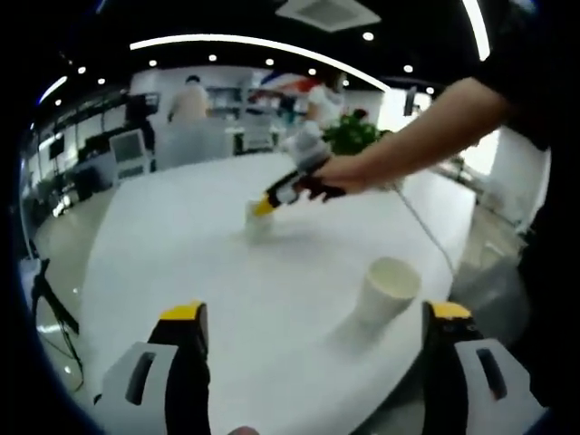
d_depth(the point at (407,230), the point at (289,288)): 0.22 m
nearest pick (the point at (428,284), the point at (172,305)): The point at (172,305)
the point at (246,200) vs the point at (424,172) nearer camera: The point at (246,200)
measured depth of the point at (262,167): 0.91 m
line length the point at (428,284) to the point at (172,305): 0.49 m
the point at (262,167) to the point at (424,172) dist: 1.45 m
